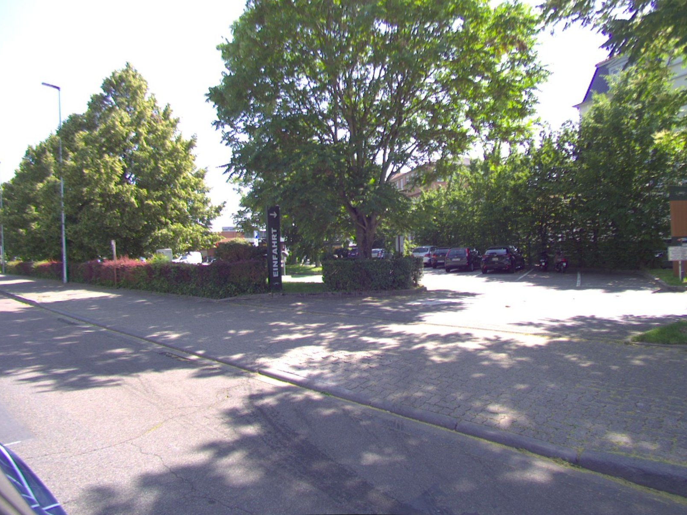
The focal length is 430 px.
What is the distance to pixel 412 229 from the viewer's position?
1579 cm

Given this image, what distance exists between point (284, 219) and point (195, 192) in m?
10.4

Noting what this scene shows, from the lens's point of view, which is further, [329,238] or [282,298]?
[329,238]

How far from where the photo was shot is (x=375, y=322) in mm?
8660

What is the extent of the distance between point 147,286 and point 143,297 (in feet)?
3.59

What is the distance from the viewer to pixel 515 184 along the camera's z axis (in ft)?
78.2

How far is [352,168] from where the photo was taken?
17.5 meters

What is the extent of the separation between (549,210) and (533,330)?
18316mm

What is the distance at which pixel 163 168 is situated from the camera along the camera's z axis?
74.4 feet

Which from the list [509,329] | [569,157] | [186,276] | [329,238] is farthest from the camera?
[569,157]

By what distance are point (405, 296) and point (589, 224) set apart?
1181 centimetres

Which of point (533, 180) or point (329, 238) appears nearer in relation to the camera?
point (329, 238)

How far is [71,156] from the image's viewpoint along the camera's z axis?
21.1 meters

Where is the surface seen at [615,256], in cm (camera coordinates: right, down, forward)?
(1292, -2, 1999)

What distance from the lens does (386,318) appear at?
29.0 ft

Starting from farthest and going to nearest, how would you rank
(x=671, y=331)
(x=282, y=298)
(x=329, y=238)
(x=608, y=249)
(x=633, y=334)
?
1. (x=608, y=249)
2. (x=329, y=238)
3. (x=282, y=298)
4. (x=633, y=334)
5. (x=671, y=331)

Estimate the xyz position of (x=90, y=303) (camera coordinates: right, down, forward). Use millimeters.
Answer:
(-8344, 1487, 14401)

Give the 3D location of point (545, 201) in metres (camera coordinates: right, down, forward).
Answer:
(11.07, -2.96, 23.10)

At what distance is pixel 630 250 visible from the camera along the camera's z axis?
19.8 meters

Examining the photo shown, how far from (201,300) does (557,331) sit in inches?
409

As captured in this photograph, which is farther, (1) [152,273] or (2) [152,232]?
(2) [152,232]

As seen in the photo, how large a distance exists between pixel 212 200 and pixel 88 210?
722cm

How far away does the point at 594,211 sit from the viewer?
18.8 m
